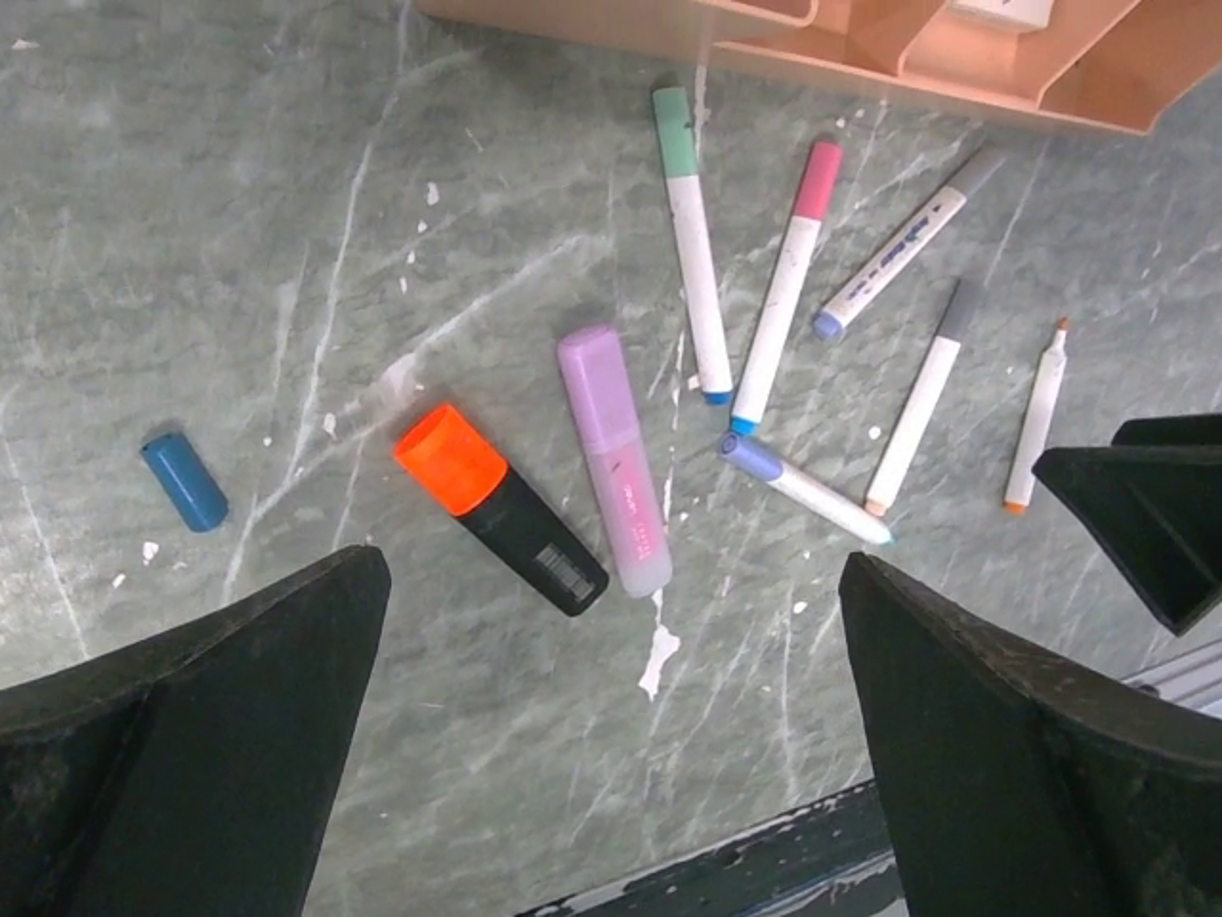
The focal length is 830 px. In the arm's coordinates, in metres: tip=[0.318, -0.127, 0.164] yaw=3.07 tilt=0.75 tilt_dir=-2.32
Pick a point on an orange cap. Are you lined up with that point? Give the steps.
Orange cap: at (447, 457)
Where the gripper would land if lowered straight down: (392, 383)
Offset right in the image ≈ 0.013 m
Offset up in the image ≈ -0.023 m
Image right, in the arm's axes = (cos(yaw), sin(yaw)) = (cos(3.07), sin(3.07)) = (-0.997, 0.072)
Image up, in the arm's axes = (-sin(yaw), cos(yaw)) = (-0.072, -0.997)
Move = offset right · image right + offset up · image up = 0.013 · (-0.997, 0.072) + (-0.023) · (-0.072, -0.997) = (-0.011, 0.024) m
Target = tip + move = (0.318, -0.127) + (-0.011, 0.024) = (0.307, -0.103) m
Length of the move = √((-0.011)² + 0.024²) = 0.026 m
Lined up (within 0.02 m)? 0.026 ≥ 0.02, so no
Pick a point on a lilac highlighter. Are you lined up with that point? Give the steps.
Lilac highlighter: at (589, 352)
Where the gripper would land if lowered straight down: (392, 383)
Offset right in the image ≈ 0.066 m
Offset up in the image ≈ 0.009 m
Image right, in the arm's axes = (cos(yaw), sin(yaw)) = (cos(3.07), sin(3.07)) = (-0.997, 0.072)
Image up, in the arm's axes = (-sin(yaw), cos(yaw)) = (-0.072, -0.997)
Move = offset right · image right + offset up · image up = 0.066 · (-0.997, 0.072) + 0.009 · (-0.072, -0.997) = (-0.066, -0.004) m
Target = tip + move = (0.318, -0.127) + (-0.066, -0.004) = (0.252, -0.131) m
Length of the move = √((-0.066)² + (-0.004)²) = 0.066 m
Lined up (within 0.02 m)? 0.066 ≥ 0.02, so no
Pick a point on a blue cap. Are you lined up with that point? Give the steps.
Blue cap: at (745, 453)
Where the gripper would land if lowered straight down: (392, 383)
Offset right in the image ≈ 0.145 m
Offset up in the image ≈ -0.044 m
Image right, in the arm's axes = (cos(yaw), sin(yaw)) = (cos(3.07), sin(3.07)) = (-0.997, 0.072)
Image up, in the arm's axes = (-sin(yaw), cos(yaw)) = (-0.072, -0.997)
Move = offset right · image right + offset up · image up = 0.145 · (-0.997, 0.072) + (-0.044) · (-0.072, -0.997) = (-0.141, 0.054) m
Target = tip + move = (0.318, -0.127) + (-0.141, 0.054) = (0.177, -0.073) m
Length of the move = √((-0.141)² + 0.054²) = 0.151 m
Lined up (within 0.02 m)? 0.151 ≥ 0.02, so no
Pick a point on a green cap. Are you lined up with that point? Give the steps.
Green cap: at (673, 109)
Where the gripper would land if lowered straight down: (392, 383)
Offset right in the image ≈ 0.102 m
Offset up in the image ≈ 0.091 m
Image right, in the arm's axes = (cos(yaw), sin(yaw)) = (cos(3.07), sin(3.07)) = (-0.997, 0.072)
Image up, in the arm's axes = (-sin(yaw), cos(yaw)) = (-0.072, -0.997)
Move = offset right · image right + offset up · image up = 0.102 · (-0.997, 0.072) + 0.091 · (-0.072, -0.997) = (-0.108, -0.083) m
Target = tip + move = (0.318, -0.127) + (-0.108, -0.083) = (0.210, -0.210) m
Length of the move = √((-0.108)² + (-0.083)²) = 0.136 m
Lined up (within 0.02 m)? 0.136 ≥ 0.02, so no
